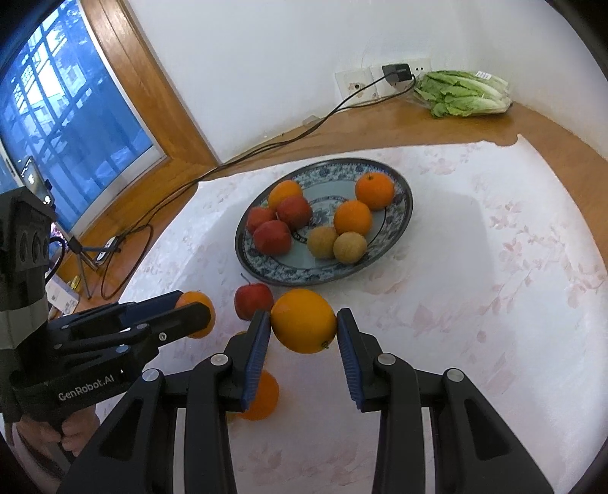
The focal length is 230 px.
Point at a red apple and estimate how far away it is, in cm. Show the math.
Pixel: (252, 300)
Edge pixels: (234, 308), (271, 291)
Size in pixels = √((271 − 234)² + (308 − 291)²) = 41 px
Real size ≈ 3.1 cm
Distance = focal length × real size / size in pixels = 230 × 3.1 / 41 = 17.4 cm
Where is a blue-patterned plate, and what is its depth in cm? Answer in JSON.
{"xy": [304, 280], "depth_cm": 17.6}
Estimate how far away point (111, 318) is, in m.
0.127
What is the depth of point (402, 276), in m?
0.162
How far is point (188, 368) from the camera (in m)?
0.173
